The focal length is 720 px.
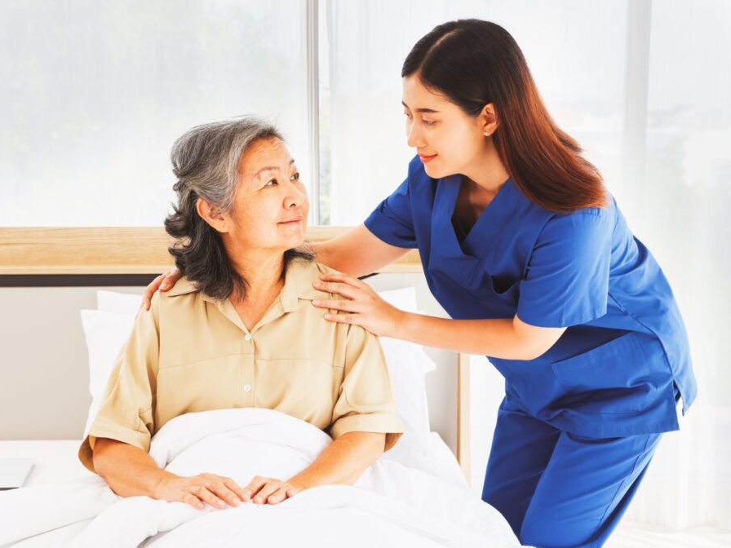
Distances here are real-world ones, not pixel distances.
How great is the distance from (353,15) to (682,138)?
4.05 feet

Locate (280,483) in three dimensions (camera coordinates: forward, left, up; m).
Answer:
(1.33, 0.16, -0.39)

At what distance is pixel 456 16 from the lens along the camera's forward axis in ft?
8.12

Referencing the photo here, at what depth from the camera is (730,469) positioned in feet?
8.86

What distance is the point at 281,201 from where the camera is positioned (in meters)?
1.50

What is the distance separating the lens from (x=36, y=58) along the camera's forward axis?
2.36 metres

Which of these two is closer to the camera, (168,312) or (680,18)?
(168,312)

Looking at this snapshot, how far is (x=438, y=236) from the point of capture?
5.23 feet

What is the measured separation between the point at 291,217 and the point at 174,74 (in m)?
1.17

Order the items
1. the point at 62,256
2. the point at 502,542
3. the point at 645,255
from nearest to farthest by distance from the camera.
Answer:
the point at 502,542
the point at 645,255
the point at 62,256

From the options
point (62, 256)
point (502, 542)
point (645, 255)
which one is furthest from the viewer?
point (62, 256)

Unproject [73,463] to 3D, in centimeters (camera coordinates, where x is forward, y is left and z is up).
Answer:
(201, 81, -53)

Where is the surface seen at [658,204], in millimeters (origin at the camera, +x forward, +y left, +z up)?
(2602, -1051, 250)

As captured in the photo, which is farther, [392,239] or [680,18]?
[680,18]

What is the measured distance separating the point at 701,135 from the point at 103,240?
2083 millimetres

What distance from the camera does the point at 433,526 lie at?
1216 millimetres

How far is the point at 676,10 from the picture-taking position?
2519 mm

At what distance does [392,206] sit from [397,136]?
0.80 m

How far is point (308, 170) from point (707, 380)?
1.65 metres

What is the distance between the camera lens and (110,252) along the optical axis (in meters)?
2.33

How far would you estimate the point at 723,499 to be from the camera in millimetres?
2705

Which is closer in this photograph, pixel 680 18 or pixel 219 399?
pixel 219 399

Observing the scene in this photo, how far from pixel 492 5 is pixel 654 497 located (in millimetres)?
1881
